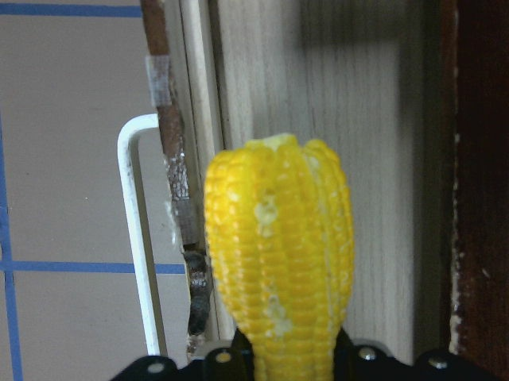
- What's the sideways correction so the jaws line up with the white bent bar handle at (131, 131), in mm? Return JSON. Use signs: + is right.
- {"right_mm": -79}
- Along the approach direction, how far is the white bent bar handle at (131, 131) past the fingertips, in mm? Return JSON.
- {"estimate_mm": 45}
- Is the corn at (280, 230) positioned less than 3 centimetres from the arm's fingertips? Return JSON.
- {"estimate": false}
